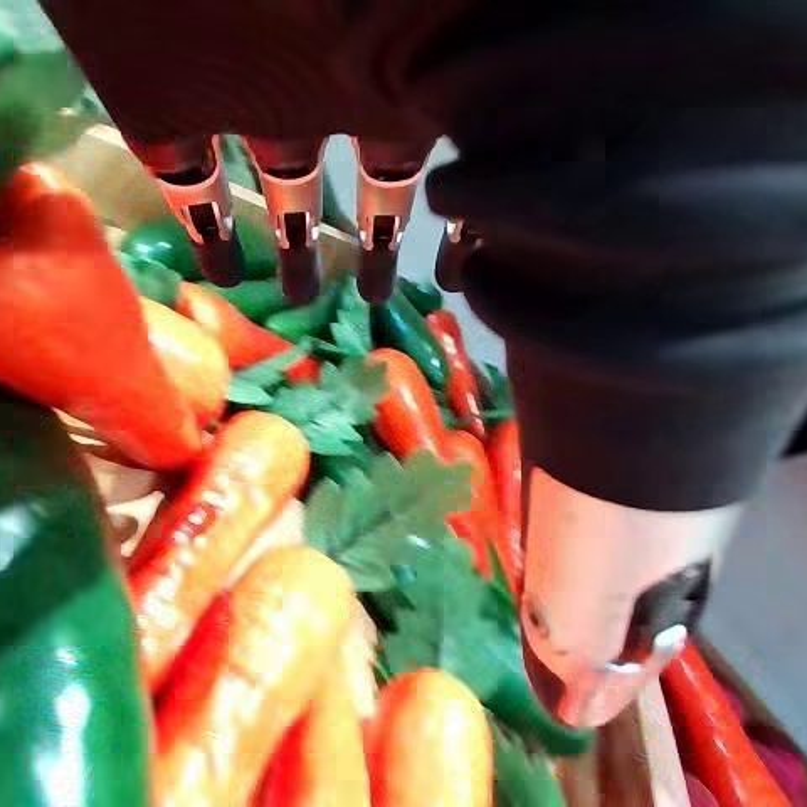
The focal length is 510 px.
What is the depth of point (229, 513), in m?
0.195
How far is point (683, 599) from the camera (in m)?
0.084
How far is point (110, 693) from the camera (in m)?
0.105
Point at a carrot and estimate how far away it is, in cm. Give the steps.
Location: (256, 463)
Edge pixels: (159, 511), (234, 564)
Apparent size = sqrt((234 - 159)^2 + (564 - 511)^2) = 92 px
Physical size ≈ 3.5 cm
Distance = focal length * physical size / apparent size = 510 * 3.5 / 92 = 19.4 cm
